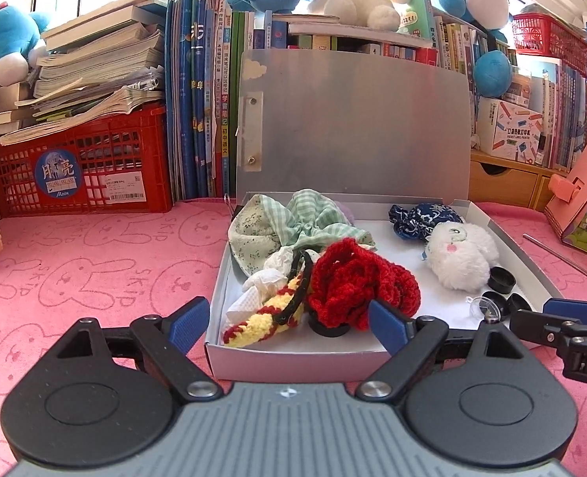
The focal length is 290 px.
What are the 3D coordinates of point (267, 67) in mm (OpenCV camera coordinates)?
(-32, -212, 320)

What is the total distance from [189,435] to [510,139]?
1.776ft

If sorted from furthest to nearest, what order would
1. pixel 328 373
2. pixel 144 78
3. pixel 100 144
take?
pixel 100 144 → pixel 144 78 → pixel 328 373

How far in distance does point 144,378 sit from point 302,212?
0.224 m

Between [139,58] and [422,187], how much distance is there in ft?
1.284

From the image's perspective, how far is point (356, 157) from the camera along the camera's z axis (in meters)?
0.352

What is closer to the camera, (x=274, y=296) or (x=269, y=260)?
(x=274, y=296)

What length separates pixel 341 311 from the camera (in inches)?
6.72

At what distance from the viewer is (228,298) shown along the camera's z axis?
0.209 meters

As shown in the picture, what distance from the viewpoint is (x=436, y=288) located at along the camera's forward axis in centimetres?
24.7

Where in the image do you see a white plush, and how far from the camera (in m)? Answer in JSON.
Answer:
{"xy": [461, 253], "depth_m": 0.236}

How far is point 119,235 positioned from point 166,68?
0.688ft

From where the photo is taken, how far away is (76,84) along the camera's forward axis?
214 mm

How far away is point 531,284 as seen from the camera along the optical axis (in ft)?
0.736

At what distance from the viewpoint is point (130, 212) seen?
0.360m

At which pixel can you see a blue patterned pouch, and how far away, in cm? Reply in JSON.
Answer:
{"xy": [420, 218], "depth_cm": 30.9}

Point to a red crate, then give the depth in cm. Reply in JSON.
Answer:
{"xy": [82, 171], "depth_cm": 33.0}

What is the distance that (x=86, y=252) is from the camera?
273 millimetres

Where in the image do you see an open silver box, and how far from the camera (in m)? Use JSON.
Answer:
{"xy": [290, 360], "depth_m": 0.151}

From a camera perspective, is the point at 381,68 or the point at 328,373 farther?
the point at 381,68

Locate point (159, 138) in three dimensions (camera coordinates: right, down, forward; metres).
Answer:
(-0.167, -0.124, 0.325)
